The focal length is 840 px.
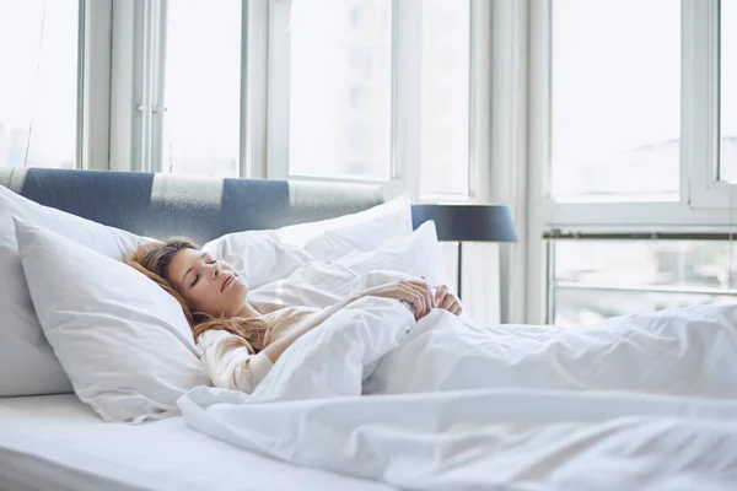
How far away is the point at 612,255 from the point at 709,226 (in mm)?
459

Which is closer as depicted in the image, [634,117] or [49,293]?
[49,293]

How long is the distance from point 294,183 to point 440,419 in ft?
5.56

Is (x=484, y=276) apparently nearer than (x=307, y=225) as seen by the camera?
No

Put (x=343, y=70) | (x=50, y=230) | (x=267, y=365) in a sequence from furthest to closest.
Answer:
(x=343, y=70), (x=50, y=230), (x=267, y=365)

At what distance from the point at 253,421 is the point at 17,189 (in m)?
1.14

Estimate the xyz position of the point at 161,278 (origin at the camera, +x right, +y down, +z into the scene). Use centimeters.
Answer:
(-49, 8, 201)

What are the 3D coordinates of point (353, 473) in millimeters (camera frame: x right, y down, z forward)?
(-22, 324, 1200)

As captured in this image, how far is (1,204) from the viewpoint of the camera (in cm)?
189

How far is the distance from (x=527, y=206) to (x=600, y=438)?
299 centimetres

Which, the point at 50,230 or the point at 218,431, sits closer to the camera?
the point at 218,431

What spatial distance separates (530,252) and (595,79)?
86 centimetres

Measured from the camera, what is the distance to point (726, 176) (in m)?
3.46

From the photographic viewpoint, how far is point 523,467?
1082 mm

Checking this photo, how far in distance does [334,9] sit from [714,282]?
193 centimetres

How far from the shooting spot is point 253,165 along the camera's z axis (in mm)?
3148

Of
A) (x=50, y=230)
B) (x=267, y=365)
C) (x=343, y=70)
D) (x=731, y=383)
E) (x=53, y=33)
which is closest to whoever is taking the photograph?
(x=731, y=383)

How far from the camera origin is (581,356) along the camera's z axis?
4.68 feet

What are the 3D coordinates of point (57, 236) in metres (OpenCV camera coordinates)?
(-0.68, -0.02, 1.84)

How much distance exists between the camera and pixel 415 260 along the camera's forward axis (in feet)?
8.18

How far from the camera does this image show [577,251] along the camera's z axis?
3.91m

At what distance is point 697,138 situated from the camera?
350 centimetres

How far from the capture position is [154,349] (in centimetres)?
173
